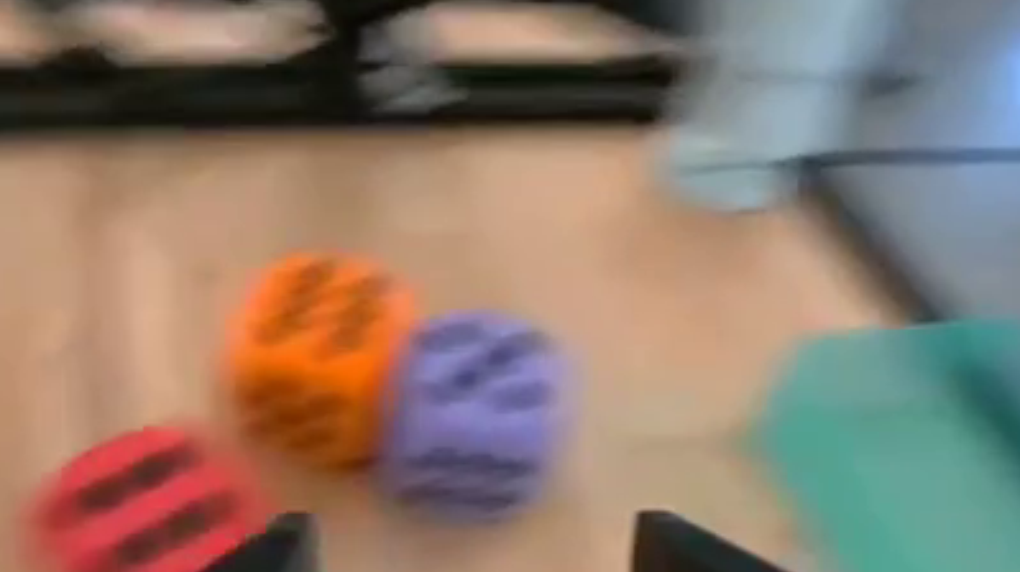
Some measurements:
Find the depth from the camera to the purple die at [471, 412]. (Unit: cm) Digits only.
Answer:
38.5
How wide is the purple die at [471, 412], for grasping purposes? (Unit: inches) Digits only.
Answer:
3.2
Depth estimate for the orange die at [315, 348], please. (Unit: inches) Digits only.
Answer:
15.6
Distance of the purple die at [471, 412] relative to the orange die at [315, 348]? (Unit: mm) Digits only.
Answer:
80
